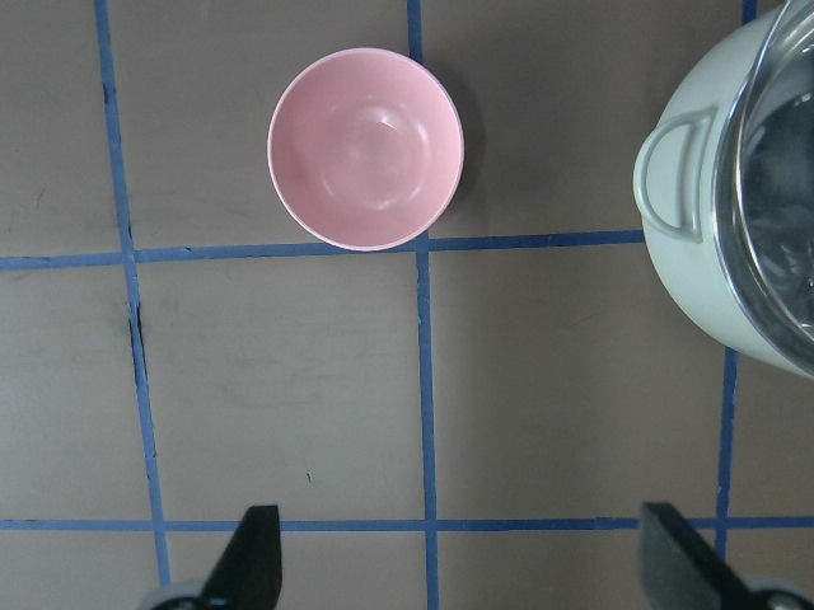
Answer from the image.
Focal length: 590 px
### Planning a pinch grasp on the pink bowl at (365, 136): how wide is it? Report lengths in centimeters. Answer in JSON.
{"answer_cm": 13.3}

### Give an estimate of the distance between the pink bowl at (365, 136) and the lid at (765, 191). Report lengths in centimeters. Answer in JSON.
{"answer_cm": 28.6}

